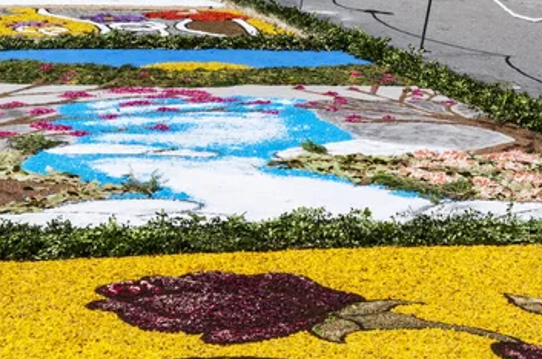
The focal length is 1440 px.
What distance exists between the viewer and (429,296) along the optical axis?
451 cm

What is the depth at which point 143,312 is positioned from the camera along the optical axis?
4277mm

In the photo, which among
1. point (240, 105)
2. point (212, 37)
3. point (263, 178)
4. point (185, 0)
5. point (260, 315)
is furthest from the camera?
point (185, 0)

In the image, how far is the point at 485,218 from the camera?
550 centimetres

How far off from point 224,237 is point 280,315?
84 centimetres

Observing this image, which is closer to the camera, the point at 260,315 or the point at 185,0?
the point at 260,315

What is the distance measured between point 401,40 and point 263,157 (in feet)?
14.8

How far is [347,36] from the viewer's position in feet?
34.6

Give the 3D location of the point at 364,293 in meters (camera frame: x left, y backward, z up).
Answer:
(-0.29, -4.52, -0.36)

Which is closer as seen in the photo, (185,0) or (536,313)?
(536,313)

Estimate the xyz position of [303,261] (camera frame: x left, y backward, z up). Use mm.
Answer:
(-109, -4878, -277)

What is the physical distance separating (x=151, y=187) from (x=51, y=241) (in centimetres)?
110

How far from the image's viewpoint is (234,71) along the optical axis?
9157 millimetres

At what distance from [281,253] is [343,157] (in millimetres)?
1743

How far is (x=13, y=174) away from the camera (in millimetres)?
6104

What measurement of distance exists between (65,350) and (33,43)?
20.8 ft

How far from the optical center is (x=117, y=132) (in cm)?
706

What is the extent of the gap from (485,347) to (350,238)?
115cm

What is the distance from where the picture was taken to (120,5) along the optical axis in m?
12.6

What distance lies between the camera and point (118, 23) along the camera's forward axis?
451 inches

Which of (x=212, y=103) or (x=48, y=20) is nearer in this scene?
(x=212, y=103)

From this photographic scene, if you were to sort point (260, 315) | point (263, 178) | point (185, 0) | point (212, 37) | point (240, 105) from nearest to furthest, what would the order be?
point (260, 315) < point (263, 178) < point (240, 105) < point (212, 37) < point (185, 0)

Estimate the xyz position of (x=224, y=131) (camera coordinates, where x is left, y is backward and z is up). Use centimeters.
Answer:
(23, -720, 24)
